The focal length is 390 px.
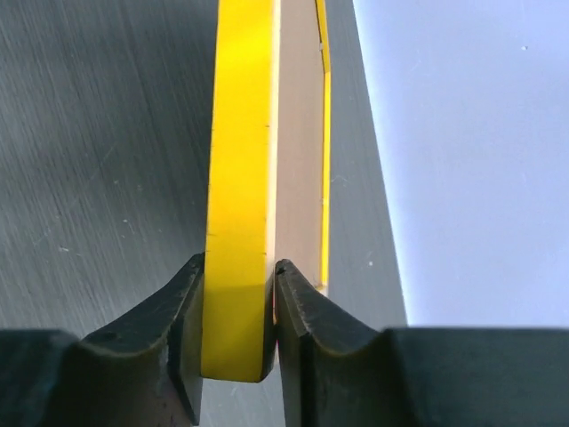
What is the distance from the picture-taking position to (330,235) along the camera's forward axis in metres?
0.59

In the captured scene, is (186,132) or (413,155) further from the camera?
(413,155)

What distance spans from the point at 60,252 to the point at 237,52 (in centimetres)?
23.6

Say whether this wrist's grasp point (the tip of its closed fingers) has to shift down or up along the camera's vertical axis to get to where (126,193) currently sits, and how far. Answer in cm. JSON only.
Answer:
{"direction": "up", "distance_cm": 3.8}

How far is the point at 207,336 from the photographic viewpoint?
0.12 metres

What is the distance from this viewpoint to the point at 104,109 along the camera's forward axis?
0.32m

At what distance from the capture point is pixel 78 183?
298mm

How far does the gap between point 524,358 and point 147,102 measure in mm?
370

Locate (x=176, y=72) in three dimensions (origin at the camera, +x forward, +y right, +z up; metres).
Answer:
(0.380, -0.109, 0.142)

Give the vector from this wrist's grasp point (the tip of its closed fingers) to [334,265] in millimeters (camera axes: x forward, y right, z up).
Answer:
(447, 92, -60)

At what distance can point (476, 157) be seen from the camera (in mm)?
676

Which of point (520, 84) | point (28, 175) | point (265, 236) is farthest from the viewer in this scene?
point (520, 84)

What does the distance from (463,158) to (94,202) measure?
0.61 metres

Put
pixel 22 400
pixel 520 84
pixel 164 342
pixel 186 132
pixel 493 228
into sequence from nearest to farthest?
pixel 22 400 → pixel 164 342 → pixel 186 132 → pixel 520 84 → pixel 493 228

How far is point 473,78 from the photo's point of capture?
25.49 inches

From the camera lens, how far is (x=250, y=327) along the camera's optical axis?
118 millimetres

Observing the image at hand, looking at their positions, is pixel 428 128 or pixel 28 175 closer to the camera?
pixel 28 175

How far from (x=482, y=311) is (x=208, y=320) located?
747 mm

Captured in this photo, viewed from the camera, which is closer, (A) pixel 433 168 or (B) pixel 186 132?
(B) pixel 186 132

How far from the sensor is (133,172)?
1.104 ft

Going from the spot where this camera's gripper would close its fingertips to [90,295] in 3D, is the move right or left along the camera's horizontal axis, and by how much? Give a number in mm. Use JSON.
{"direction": "left", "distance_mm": 142}

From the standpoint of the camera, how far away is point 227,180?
0.408 ft

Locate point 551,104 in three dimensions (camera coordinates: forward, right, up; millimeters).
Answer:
(602, 392, 161)

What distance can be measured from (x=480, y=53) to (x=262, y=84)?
0.63 m

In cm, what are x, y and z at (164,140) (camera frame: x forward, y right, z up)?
(36.4, -11.7, 7.0)

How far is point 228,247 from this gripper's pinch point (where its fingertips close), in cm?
2.8

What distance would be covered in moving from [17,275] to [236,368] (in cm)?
22.8
